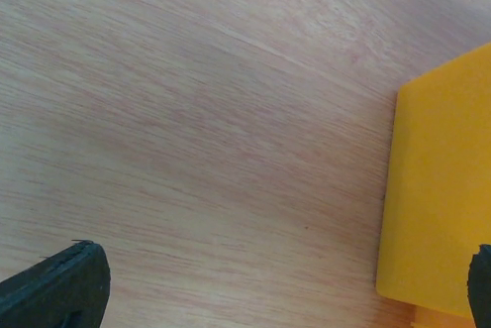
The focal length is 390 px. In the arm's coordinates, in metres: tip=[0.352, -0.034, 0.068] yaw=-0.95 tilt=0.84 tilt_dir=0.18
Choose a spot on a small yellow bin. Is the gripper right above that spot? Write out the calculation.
Small yellow bin: at (472, 137)
Where the gripper would land: (222, 257)
Error right in the picture ≈ 0.075 m
Error up in the picture ≈ 0.043 m
Picture right, in the arm's axes = (cos(yaw), sin(yaw)) = (cos(-0.95), sin(-0.95)) = (0.582, -0.813)
Picture up, in the arm's axes = (-sin(yaw), cos(yaw)) = (0.813, 0.582)
Move = error right * picture right + error up * picture up = 0.075 * (0.582, -0.813) + 0.043 * (0.813, 0.582) = (0.079, -0.036) m
New position = tip + move = (0.352, -0.034) + (0.079, -0.036) = (0.431, -0.070) m
Distance to move = sqrt(0.079^2 + (-0.036)^2) = 0.087 m
Lined up (within 0.02 m)? 0.087 >= 0.02, so no
